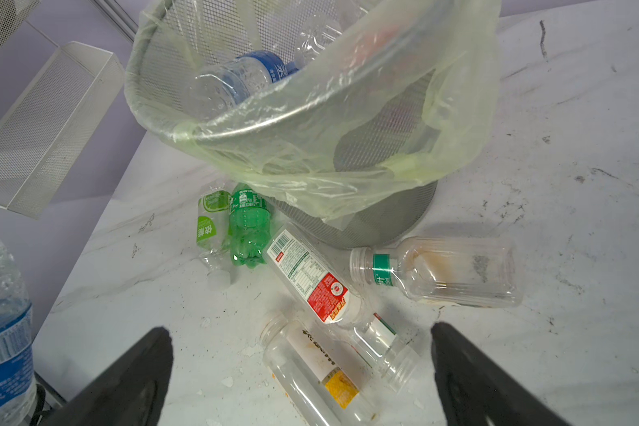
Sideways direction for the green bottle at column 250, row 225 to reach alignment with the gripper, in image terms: right.
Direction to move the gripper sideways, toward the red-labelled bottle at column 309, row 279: right.
